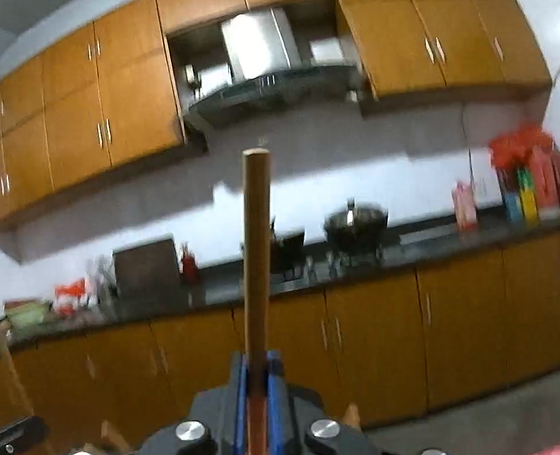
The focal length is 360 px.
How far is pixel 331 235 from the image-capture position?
1638mm

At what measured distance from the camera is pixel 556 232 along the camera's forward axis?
1.269 meters

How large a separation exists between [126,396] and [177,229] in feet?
3.228

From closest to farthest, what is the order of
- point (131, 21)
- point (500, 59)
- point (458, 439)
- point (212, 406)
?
point (212, 406) < point (458, 439) < point (500, 59) < point (131, 21)

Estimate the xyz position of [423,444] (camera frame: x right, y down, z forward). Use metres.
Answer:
(0.621, 0.876, 1.188)

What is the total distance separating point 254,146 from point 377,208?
786 millimetres

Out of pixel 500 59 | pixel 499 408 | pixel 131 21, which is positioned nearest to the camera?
pixel 499 408

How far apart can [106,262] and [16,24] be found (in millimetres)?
1805

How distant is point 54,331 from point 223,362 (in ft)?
3.027

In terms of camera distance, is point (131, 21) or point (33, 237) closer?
point (131, 21)

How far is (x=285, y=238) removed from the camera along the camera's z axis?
1559 mm

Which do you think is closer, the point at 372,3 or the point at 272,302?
the point at 272,302

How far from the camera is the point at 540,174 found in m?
1.462

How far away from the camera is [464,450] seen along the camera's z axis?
1.064 metres

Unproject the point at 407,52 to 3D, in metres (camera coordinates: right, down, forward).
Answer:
(0.629, -0.877, 1.513)

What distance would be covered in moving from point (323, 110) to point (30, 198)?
5.801 ft

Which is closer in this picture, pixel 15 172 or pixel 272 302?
pixel 272 302

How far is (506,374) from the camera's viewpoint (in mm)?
1314

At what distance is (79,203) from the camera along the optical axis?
6.811 ft

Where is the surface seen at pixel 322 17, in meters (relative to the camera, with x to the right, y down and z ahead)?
(0.261, -1.231, 1.795)

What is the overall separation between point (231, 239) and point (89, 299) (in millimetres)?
1003

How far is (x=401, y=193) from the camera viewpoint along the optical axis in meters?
1.889

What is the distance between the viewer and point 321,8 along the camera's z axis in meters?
1.690
